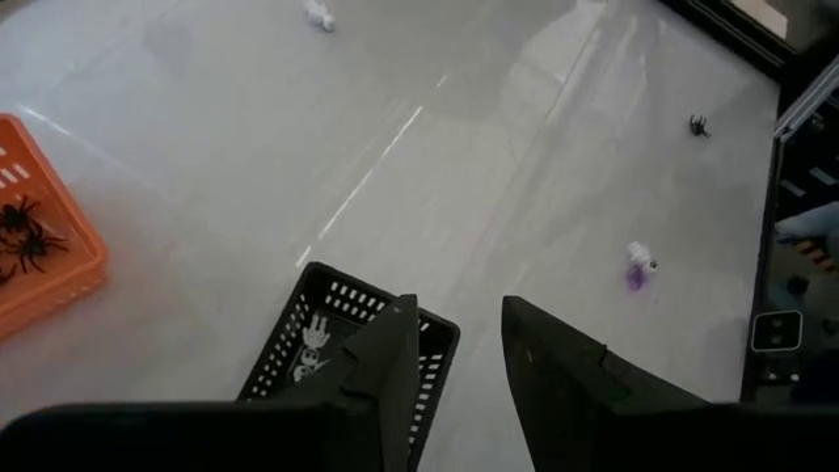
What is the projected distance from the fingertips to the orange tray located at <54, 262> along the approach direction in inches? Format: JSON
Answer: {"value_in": 6.2}
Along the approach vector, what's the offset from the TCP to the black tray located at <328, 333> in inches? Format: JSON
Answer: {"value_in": 6.6}
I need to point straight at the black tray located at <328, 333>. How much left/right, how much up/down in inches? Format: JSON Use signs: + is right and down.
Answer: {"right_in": -3.1, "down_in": 4.4}
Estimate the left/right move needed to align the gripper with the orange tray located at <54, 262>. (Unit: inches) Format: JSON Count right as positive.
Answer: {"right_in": -9.9}
